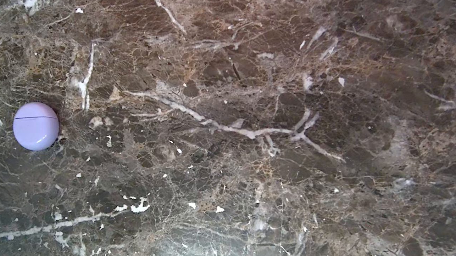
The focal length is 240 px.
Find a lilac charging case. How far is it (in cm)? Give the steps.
Location: (36, 122)
Endpoints: (13, 126), (59, 126)
Size in the image = 59 - 13 = 46 px
Physical size ≈ 4.8 cm
Depth = focal length × physical size / size in the image = 240 × 4.8 / 46 = 25.0 cm
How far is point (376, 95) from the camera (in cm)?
22.1
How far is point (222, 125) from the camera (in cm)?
24.4
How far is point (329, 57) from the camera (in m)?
0.23
